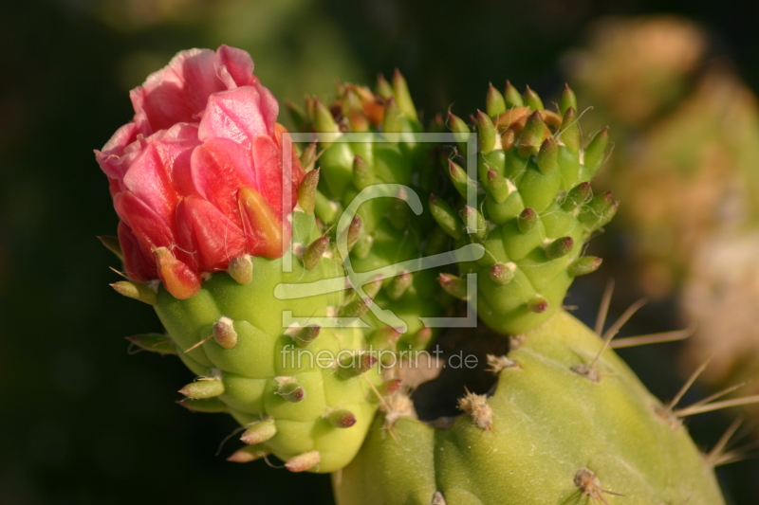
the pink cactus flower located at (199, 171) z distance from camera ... 18 cm
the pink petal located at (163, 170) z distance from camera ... 18 cm
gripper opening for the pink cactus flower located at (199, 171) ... 4 cm
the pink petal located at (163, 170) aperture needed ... 1 cm
